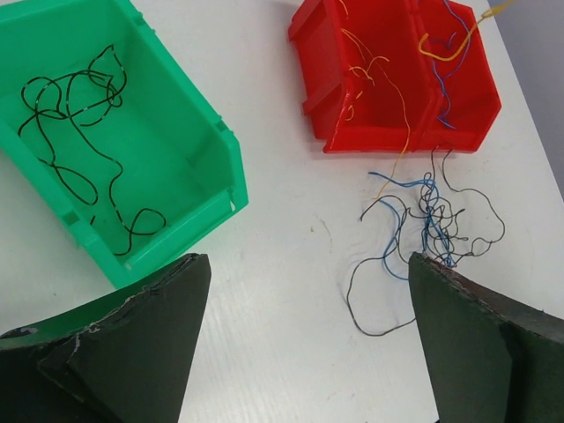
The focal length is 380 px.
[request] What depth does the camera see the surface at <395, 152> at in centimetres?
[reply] roughly 45.9 centimetres
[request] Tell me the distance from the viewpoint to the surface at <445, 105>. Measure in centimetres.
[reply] roughly 49.8 centimetres
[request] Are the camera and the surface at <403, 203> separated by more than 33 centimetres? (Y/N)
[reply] Y
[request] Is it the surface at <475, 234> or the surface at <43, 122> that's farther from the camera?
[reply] the surface at <475, 234>
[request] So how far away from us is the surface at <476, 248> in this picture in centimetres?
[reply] roughly 48.5 centimetres
